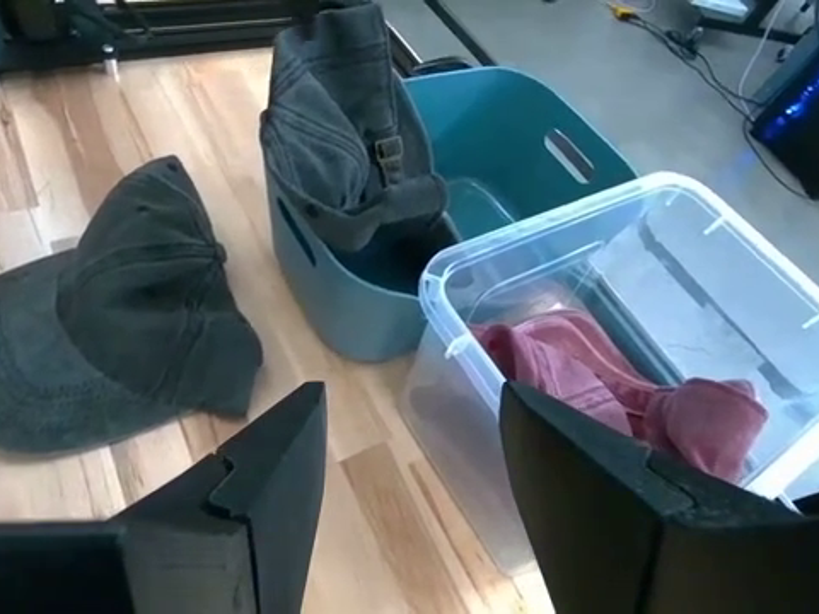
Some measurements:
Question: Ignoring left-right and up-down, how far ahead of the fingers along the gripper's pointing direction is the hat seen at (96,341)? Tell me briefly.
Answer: 21.6 centimeters.

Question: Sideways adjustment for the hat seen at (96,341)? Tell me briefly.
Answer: Estimate: 18.2 centimeters left.

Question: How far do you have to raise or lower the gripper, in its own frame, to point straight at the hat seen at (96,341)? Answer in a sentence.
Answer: It's 8.4 centimeters down in the gripper's frame.

